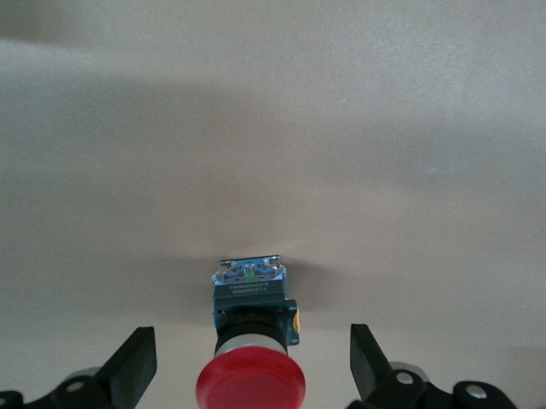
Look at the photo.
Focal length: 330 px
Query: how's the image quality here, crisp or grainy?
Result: a bit soft and grainy
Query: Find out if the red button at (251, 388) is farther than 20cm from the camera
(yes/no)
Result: No.
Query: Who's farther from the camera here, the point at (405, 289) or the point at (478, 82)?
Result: The point at (405, 289).
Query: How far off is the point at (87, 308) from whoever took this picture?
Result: 18.2cm.
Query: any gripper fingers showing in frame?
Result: yes, two black ones
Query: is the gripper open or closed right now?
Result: The gripper is open, with its fingers spread apart.
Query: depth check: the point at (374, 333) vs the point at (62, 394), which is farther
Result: The point at (374, 333).
